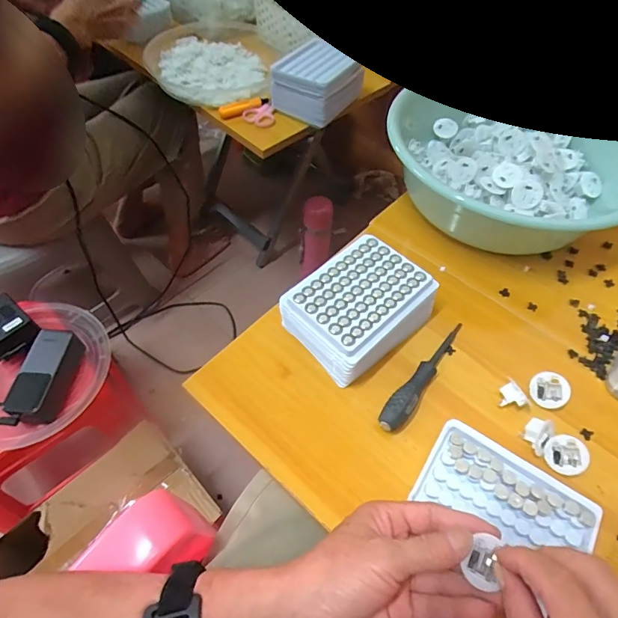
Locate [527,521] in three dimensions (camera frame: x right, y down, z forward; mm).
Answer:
(171, 166, 331)

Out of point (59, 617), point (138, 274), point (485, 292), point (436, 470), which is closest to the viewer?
point (59, 617)

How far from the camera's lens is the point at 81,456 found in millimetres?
748

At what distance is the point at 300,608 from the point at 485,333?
0.304 metres

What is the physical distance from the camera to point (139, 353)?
909 mm

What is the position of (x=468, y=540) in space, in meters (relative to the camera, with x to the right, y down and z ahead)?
(0.105, 0.153, 0.279)

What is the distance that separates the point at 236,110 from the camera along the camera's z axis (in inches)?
23.32

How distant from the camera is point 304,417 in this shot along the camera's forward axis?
0.389 metres

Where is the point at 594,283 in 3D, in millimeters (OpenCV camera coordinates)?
(316, -29, 467)

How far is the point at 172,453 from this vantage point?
672mm

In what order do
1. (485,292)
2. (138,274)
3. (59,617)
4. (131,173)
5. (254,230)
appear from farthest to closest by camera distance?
(254,230) > (138,274) > (131,173) > (485,292) > (59,617)

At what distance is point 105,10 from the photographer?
0.538 metres

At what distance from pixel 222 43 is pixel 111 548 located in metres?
0.689

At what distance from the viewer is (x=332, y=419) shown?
15.30 inches

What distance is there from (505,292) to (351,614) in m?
0.345

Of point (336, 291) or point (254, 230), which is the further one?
point (254, 230)

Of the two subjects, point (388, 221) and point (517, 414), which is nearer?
point (517, 414)

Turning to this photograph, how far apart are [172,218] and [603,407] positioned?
0.787 meters

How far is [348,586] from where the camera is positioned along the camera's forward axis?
25.3 cm

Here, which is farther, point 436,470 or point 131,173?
point 131,173

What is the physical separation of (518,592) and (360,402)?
0.185 meters

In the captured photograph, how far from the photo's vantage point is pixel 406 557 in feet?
0.863

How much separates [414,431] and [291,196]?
672 mm
